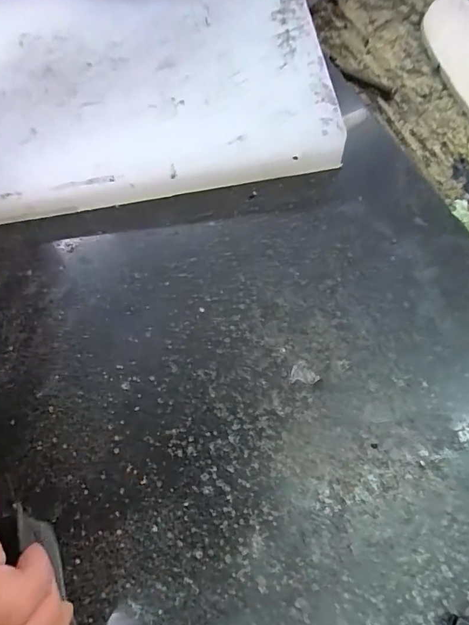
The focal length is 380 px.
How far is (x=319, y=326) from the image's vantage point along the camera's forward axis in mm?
210

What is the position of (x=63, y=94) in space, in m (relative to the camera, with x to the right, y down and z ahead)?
(-0.114, -0.145, 0.261)

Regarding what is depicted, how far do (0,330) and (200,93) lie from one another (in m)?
0.193

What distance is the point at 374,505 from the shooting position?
17.3 cm

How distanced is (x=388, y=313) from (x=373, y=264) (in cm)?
3.0

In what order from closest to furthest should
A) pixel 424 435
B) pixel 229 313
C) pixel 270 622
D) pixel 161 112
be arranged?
pixel 270 622 → pixel 424 435 → pixel 229 313 → pixel 161 112

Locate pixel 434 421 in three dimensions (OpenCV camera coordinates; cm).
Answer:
(9.8, 5.4, 18.7)

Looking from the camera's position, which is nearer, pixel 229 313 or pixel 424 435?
pixel 424 435

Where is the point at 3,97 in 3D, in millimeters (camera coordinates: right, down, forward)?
(-158, -145, 265)

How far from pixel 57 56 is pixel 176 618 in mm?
349

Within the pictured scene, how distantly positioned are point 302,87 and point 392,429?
0.206m

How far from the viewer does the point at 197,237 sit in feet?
0.783

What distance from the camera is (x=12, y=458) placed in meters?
0.193

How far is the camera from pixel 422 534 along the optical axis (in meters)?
0.168

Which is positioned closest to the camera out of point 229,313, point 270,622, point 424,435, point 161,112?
point 270,622

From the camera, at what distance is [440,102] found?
308 millimetres

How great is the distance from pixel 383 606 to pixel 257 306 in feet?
0.495

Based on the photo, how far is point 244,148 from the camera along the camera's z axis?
0.232 meters

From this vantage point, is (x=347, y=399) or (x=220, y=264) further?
(x=220, y=264)

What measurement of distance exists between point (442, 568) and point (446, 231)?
173 millimetres

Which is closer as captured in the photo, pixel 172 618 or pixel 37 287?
pixel 172 618

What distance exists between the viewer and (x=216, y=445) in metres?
0.188

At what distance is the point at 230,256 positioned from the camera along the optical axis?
0.229 metres
